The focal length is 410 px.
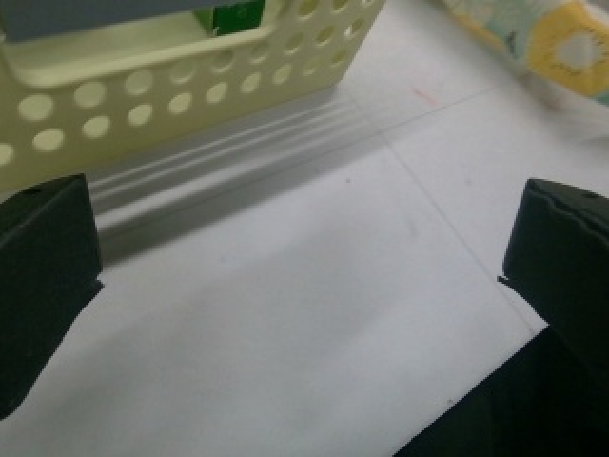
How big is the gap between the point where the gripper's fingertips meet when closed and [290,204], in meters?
0.060

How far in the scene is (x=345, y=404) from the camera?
137 millimetres

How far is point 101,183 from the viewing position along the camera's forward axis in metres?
0.147

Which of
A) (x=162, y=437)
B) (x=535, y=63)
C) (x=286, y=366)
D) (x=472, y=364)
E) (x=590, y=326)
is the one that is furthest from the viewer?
(x=535, y=63)

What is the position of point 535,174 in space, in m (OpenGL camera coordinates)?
(0.118, 0.028, -0.219)

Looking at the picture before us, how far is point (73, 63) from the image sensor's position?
16.5 centimetres

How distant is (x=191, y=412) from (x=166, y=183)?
82mm

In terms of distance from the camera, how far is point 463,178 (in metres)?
0.203

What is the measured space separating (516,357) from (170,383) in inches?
5.05

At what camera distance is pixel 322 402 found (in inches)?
5.30

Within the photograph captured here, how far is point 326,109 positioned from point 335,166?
0.033m

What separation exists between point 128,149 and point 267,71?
6.2 cm

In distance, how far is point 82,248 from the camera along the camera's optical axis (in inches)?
3.05

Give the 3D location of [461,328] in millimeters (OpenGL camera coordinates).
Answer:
(60, -38, -163)

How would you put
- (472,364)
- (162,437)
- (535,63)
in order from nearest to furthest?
(162,437)
(472,364)
(535,63)

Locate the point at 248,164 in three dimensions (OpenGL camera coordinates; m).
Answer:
(-0.024, 0.026, -0.170)

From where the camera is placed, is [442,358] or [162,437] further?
[442,358]

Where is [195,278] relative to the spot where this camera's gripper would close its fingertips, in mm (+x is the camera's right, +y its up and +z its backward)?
(-35, -22, -34)

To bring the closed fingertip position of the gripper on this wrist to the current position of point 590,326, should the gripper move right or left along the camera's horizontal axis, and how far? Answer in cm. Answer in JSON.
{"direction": "right", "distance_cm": 5.3}

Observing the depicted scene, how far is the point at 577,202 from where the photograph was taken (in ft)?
0.262

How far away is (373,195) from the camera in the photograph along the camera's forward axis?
182 millimetres

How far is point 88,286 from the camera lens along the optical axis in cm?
8.0

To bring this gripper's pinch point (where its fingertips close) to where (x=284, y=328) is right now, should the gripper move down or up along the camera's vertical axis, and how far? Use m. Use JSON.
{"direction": "down", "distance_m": 0.039}

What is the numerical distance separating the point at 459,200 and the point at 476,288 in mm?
43

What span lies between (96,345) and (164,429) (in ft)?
0.108

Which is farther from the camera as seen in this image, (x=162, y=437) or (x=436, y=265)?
(x=436, y=265)
